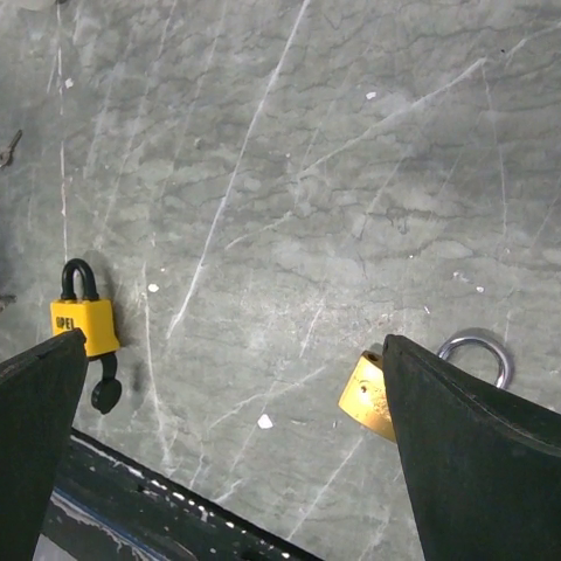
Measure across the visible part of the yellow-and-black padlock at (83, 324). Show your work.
True size ≈ 10.2 cm
Edge pixels: (70, 259), (101, 412)
Apparent size = √((101 − 70)² + (412 − 259)²) = 156 px
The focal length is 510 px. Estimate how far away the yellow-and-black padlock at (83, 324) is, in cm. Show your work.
Distance from the camera = focal length × true size ÷ apparent size = 510 × 10.2 ÷ 156 = 33.3 cm
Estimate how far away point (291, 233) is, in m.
0.258
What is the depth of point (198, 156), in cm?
28.0
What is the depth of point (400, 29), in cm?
21.1
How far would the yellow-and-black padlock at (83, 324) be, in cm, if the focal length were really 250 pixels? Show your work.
Distance from the camera = focal length × true size ÷ apparent size = 250 × 10.2 ÷ 156 = 16.3 cm
